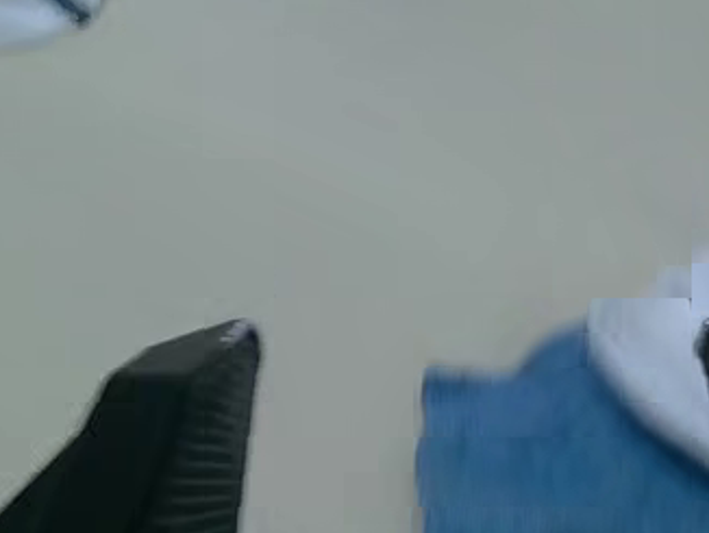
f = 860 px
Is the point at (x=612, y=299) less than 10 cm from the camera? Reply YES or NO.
NO
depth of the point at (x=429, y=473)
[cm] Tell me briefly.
Looking through the camera, the point at (x=429, y=473) is about 19.1 cm away.
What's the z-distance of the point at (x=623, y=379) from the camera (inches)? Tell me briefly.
The depth of the point at (x=623, y=379) is 8.4 in.
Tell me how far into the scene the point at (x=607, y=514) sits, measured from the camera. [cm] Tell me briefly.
The camera is separated from the point at (x=607, y=514) by 18.5 cm.
